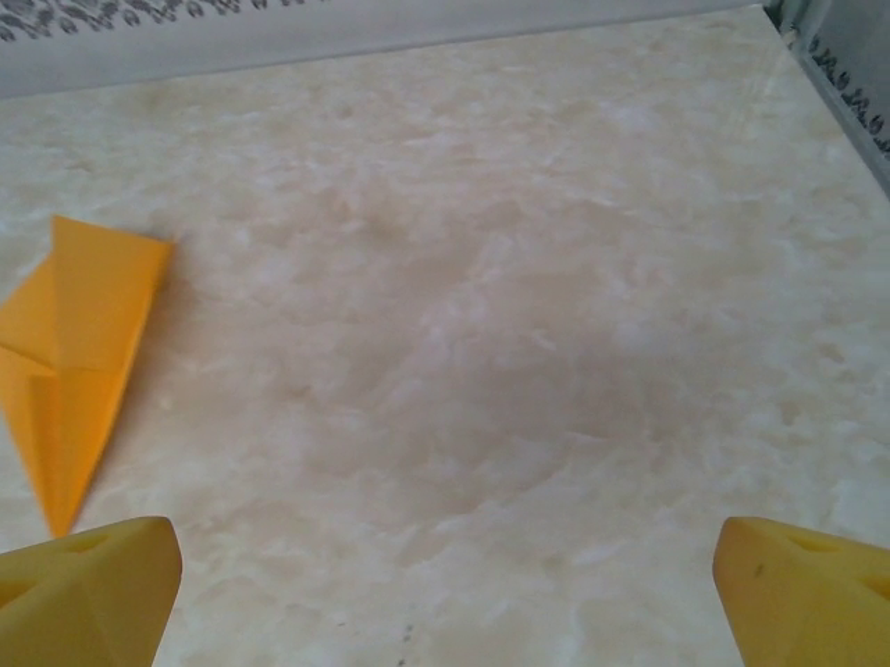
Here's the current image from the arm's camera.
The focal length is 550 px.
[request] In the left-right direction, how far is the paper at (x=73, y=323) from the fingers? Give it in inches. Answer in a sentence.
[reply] In the left-right direction, the paper at (x=73, y=323) is displaced from the claw by 8.5 in to the left.
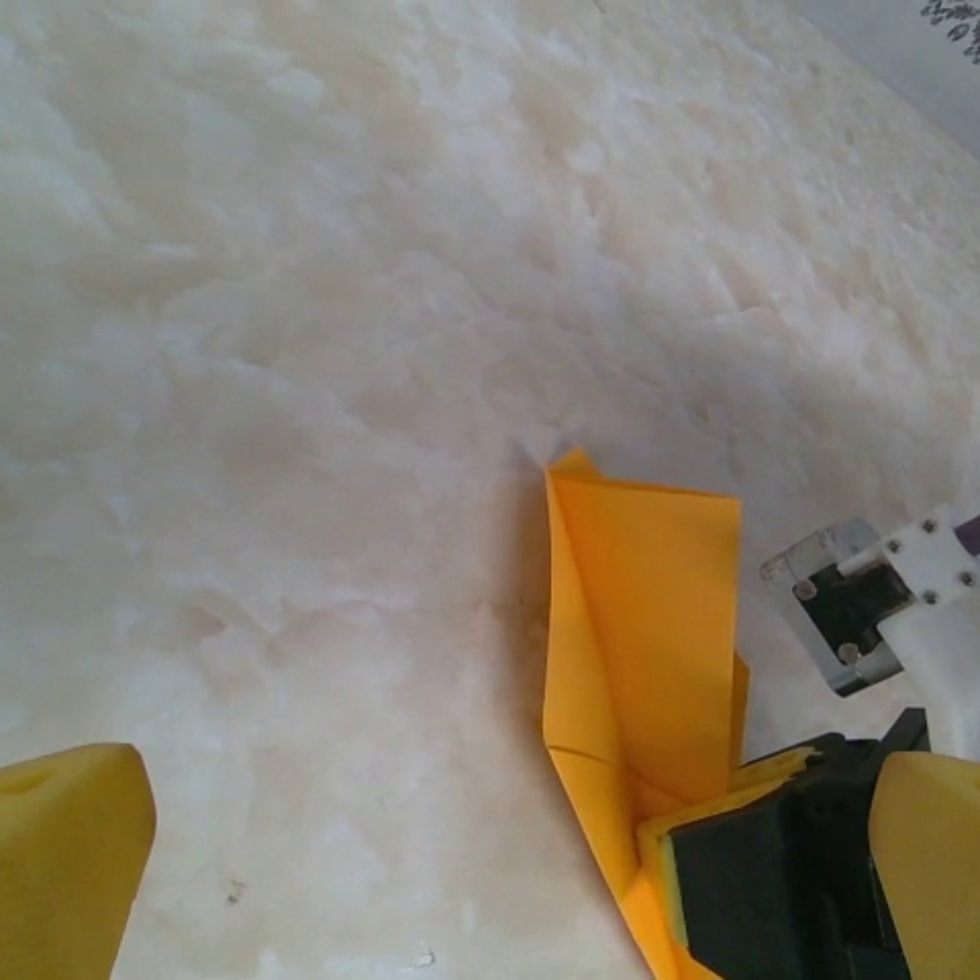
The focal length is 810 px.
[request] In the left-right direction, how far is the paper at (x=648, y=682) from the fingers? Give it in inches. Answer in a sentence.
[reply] In the left-right direction, the paper at (x=648, y=682) is displaced from the claw by 1.7 in to the right.
